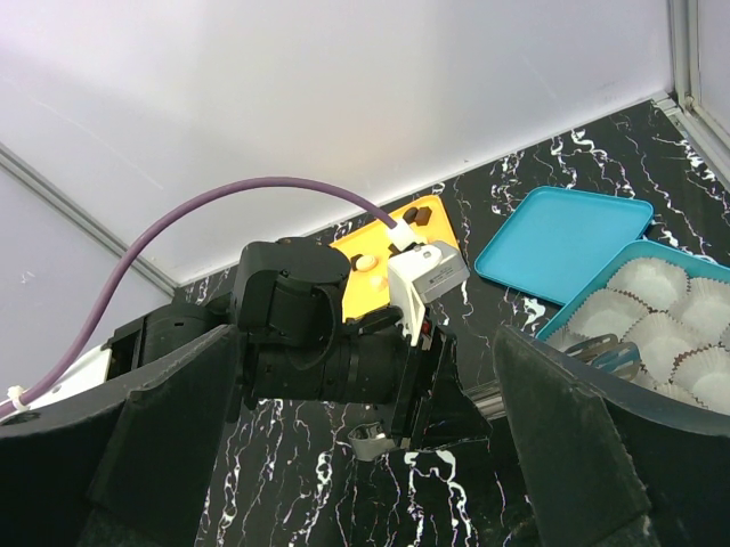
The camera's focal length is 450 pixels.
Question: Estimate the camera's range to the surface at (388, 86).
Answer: 767 mm

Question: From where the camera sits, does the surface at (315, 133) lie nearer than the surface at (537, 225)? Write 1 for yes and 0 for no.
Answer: 0

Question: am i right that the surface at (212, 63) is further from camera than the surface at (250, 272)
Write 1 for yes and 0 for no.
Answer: 1

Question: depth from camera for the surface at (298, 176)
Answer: 912 mm

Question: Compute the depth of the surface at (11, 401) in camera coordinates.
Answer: 295 mm

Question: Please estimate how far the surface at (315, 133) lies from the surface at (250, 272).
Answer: 632 mm

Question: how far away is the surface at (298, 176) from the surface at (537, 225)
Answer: 484 mm

